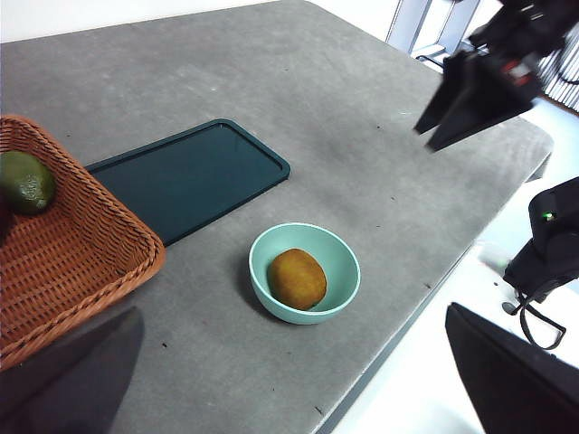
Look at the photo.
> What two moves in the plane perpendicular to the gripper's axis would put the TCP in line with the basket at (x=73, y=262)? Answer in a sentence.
Move 23.1 cm to the left and 12.2 cm down.
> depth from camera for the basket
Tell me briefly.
Around 42.7 cm.
